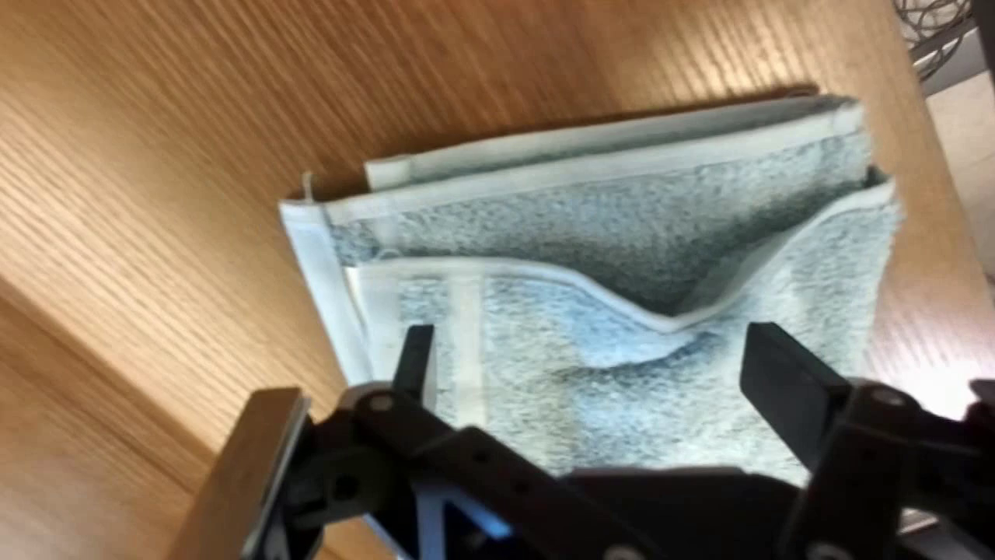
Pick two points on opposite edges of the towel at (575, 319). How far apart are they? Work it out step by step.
True size ≈ 17.9 cm
Endpoints: (336, 352), (879, 278)
Size in pixels = √((879 - 336)² + (352 - 278)²) = 548 px
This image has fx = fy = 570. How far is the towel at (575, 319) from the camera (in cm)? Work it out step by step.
Depth = focal length × true size / size in pixels = 570 × 17.9 / 548 = 18.6 cm
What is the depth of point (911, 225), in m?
0.18
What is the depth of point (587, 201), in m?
0.17
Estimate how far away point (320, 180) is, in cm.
17.5
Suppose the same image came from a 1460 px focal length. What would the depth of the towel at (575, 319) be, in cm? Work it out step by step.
Depth = focal length × true size / size in pixels = 1460 × 17.9 / 548 = 47.7 cm
